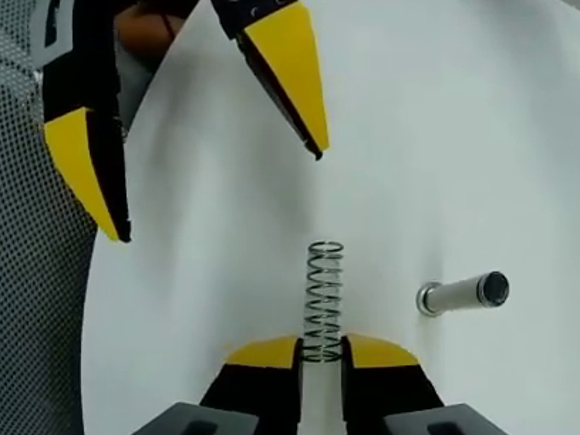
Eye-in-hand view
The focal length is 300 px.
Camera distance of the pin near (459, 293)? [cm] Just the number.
9.0

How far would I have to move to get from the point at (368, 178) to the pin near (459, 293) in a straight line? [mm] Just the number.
80

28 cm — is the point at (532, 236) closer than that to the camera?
Yes.

